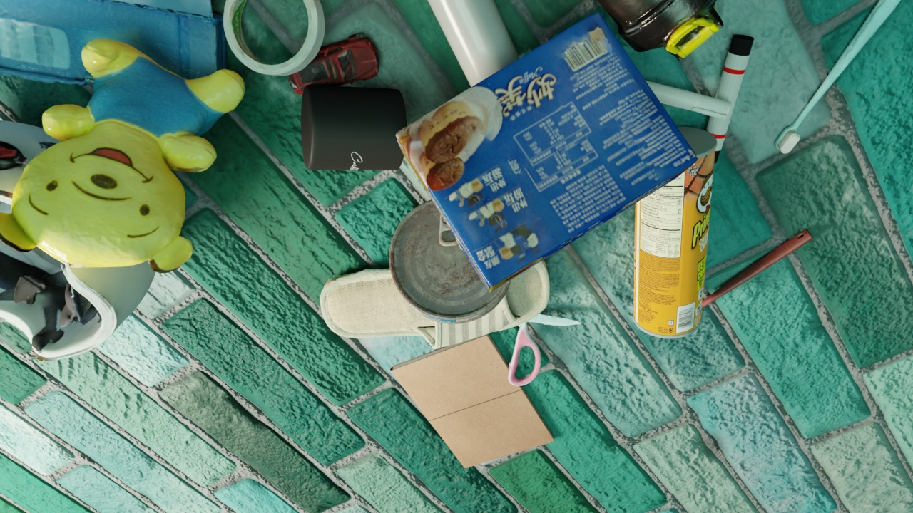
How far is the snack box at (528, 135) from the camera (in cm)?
57.2
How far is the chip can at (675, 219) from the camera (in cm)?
68.4
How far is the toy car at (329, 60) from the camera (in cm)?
63.0
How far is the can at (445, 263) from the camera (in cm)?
68.9
